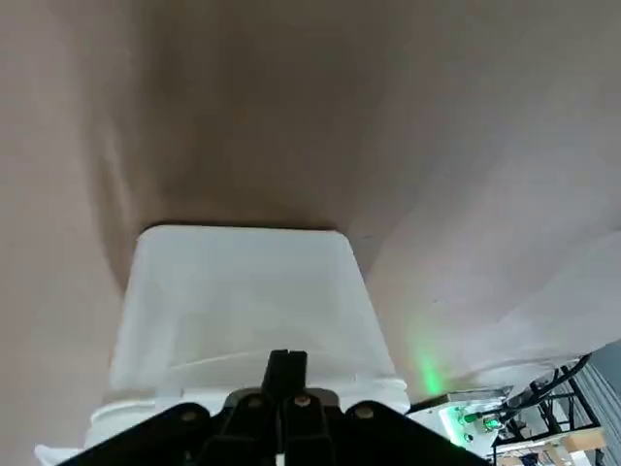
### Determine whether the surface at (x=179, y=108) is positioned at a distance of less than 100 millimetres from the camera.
no

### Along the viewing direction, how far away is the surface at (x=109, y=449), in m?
Maybe 0.089 metres.

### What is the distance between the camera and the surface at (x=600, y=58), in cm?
About 17.6 centimetres from the camera.

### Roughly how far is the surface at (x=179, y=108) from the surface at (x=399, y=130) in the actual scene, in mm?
I get 106 millimetres.

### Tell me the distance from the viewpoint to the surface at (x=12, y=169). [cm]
17.3 centimetres from the camera.

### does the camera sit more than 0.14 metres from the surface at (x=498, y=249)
yes

